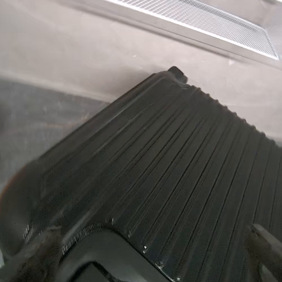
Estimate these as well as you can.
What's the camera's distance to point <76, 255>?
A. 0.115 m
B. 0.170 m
B. 0.170 m

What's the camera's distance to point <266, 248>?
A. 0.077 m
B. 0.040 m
A. 0.077 m

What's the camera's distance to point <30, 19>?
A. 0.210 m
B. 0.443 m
B. 0.443 m

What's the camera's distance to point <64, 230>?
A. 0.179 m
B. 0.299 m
A. 0.179 m

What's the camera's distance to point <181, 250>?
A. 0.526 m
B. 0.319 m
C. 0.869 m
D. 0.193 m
D. 0.193 m

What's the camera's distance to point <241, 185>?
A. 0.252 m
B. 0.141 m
A. 0.252 m

